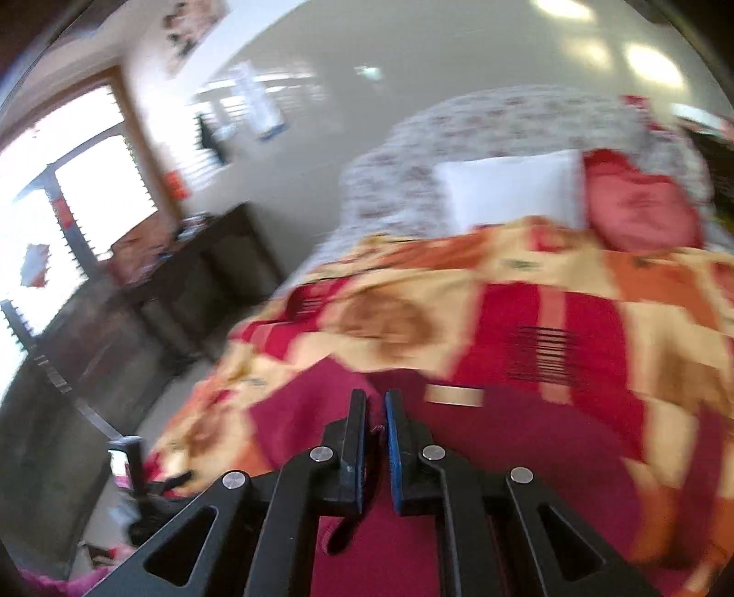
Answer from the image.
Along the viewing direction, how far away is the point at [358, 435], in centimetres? 8.8 cm
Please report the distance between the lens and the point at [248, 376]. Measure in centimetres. 50.6 cm
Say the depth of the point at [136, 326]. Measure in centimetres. 167.9 cm
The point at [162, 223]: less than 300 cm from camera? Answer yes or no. yes
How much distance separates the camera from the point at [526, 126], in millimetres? 566 mm
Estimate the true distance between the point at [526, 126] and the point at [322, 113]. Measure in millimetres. 922 mm
